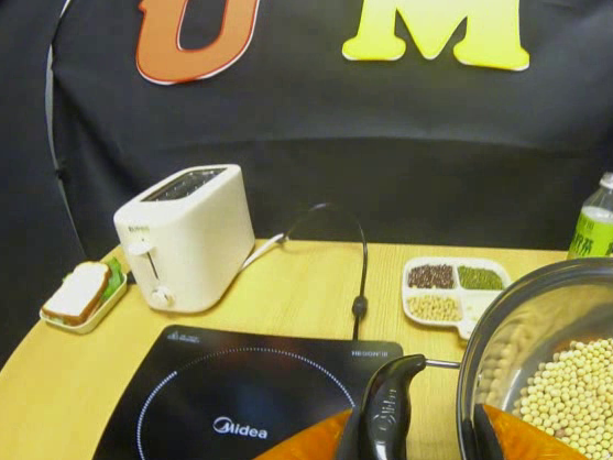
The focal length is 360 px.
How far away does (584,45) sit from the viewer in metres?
0.409

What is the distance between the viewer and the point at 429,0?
1.621 ft

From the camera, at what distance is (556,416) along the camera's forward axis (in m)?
0.136

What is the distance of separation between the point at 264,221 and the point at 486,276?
46.4 centimetres

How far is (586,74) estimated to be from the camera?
1.420 feet

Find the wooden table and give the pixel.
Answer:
(57, 387)

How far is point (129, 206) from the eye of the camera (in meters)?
0.430

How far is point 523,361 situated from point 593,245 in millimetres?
288

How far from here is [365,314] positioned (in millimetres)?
412

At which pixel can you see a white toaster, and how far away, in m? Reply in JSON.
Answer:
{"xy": [190, 233], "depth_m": 0.421}

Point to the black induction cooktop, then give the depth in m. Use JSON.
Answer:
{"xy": [222, 398], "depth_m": 0.268}

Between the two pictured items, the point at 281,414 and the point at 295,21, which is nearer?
the point at 281,414

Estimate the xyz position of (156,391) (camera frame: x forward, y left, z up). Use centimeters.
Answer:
(27.8, 15.5, -15.8)

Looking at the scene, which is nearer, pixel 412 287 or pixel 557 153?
pixel 412 287

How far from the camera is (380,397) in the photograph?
128mm

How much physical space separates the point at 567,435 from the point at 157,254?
0.446m

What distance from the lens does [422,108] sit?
584 mm

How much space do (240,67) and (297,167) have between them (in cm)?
26.4

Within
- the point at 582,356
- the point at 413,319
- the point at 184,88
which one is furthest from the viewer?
the point at 184,88

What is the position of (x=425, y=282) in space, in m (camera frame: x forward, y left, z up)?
(0.442, -0.156, -0.079)
